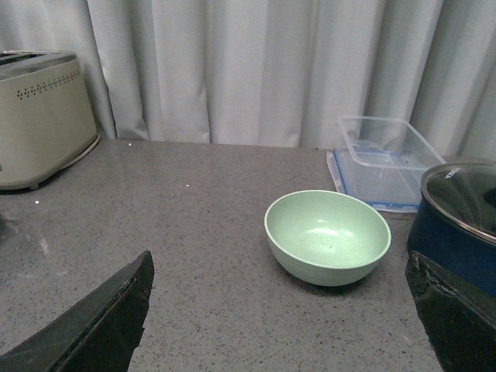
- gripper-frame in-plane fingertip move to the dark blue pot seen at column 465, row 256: Right: 7.9 inches / down: 5.2 inches.
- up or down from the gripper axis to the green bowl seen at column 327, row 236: Down.
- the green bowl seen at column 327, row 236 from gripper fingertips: 12.2 inches.
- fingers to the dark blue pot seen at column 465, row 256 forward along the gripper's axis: 5.8 inches.
